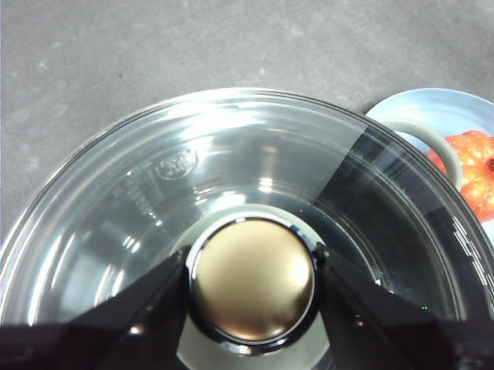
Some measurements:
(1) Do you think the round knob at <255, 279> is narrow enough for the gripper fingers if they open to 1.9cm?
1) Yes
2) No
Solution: 2
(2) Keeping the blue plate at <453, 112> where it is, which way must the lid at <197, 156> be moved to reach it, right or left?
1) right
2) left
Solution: 1
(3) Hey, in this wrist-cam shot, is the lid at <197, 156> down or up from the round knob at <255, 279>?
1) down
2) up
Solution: 2
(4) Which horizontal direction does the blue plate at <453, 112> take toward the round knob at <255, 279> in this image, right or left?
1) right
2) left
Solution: 2
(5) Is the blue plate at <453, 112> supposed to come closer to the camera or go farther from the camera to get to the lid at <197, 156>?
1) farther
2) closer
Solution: 2
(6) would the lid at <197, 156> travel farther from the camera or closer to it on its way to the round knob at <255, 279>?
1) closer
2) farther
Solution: 1
